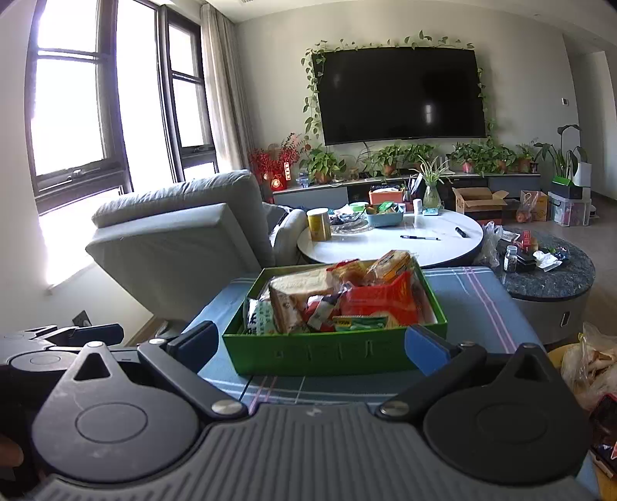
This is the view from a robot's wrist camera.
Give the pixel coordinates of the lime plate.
There isn't a lime plate in this view.
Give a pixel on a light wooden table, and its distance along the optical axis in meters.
I don't see a light wooden table.
